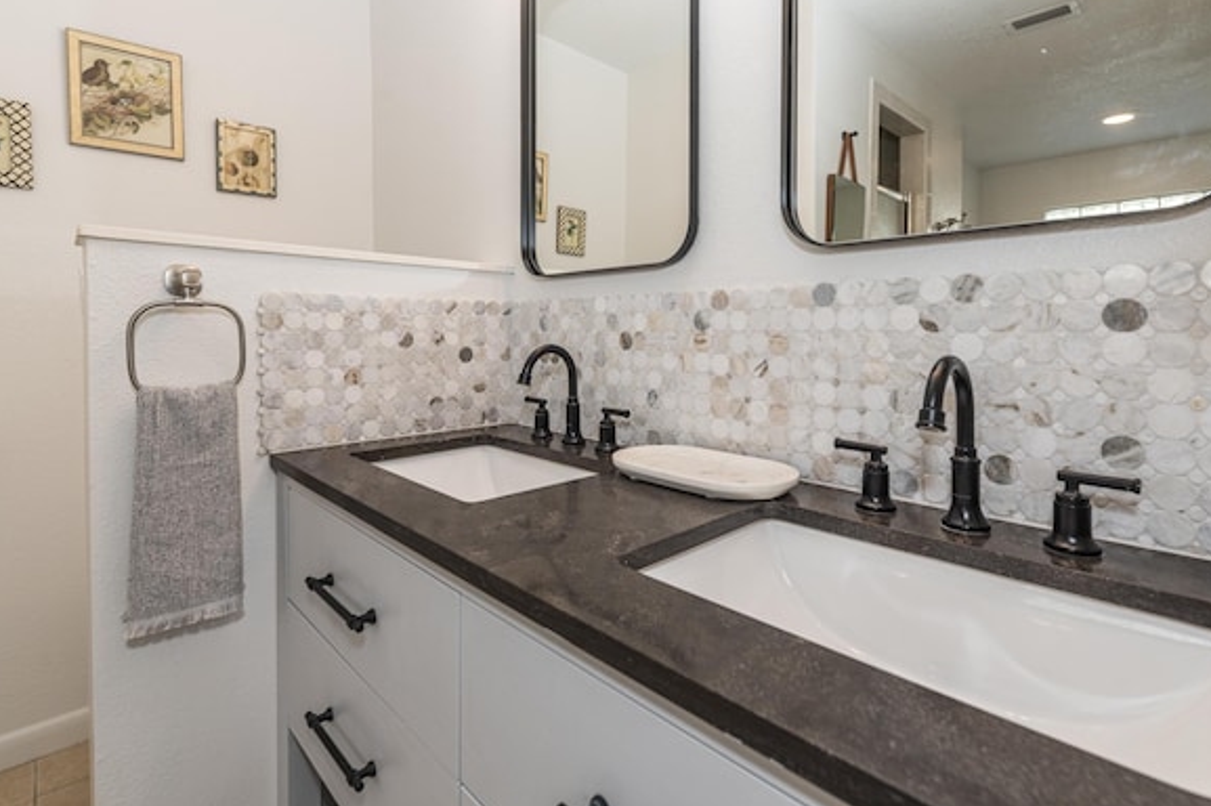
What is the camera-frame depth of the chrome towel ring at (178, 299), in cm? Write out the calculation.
Edge pixels: (194, 266), (137, 392)
True size parallel to the image plane ≈ 23.7 cm
Apparent size = sqrt((194 - 137)^2 + (392 - 266)^2) = 138 px
Focal length ≈ 590 px
Distance from the camera = focal length * true size / apparent size = 590 * 23.7 / 138 = 101.3 cm
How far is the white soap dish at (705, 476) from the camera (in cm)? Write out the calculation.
Edge pixels: (611, 456), (794, 487)
True size parallel to the image plane ≈ 28.0 cm
Apparent size = sqrt((794 - 611)^2 + (487 - 456)^2) = 186 px
Distance from the camera = focal length * true size / apparent size = 590 * 28.0 / 186 = 88.8 cm
